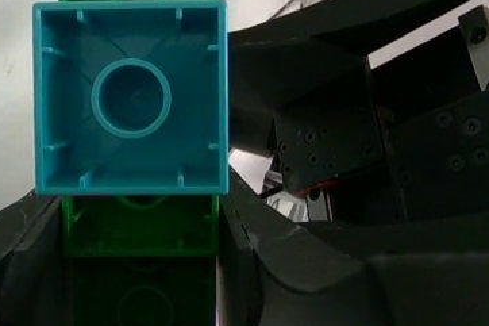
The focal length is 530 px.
Q: Someone directly in front of the camera, looking back at it, wants to face the blue brick at pixel (131, 104). Should they turn left or right?
A: Right
Q: If you cut the picture in two and binned the half without the blue brick at pixel (131, 104), which half, left or right, did you bin?
A: Right
